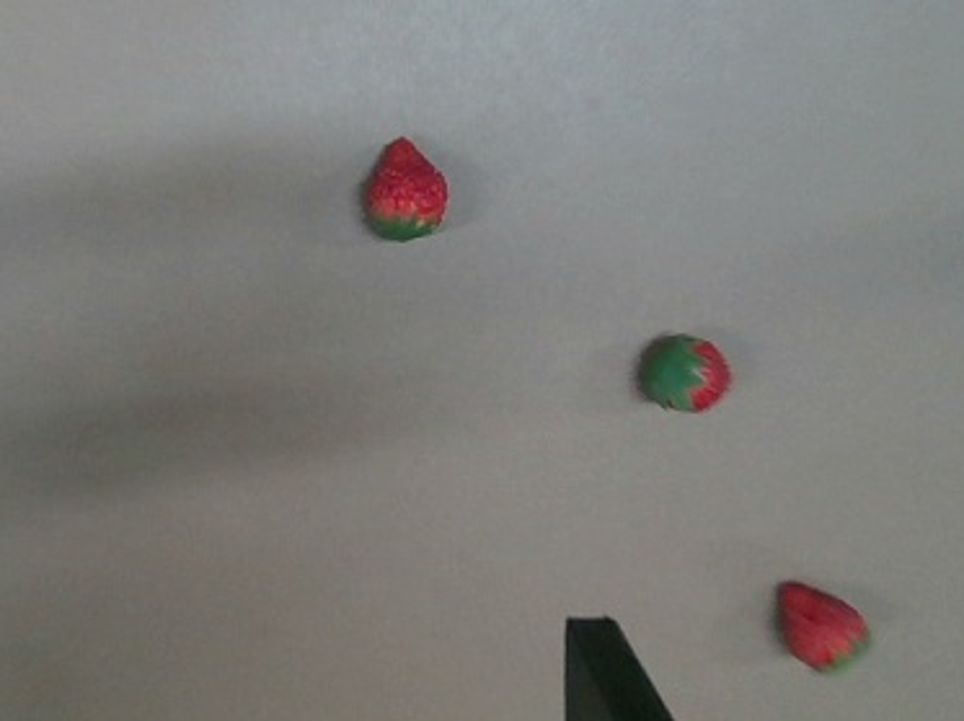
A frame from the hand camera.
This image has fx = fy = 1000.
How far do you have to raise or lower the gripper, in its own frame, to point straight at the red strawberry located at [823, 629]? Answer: Down 4.7 in
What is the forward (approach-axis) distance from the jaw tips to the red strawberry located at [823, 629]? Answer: 9.5 in
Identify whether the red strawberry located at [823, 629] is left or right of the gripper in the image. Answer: Right
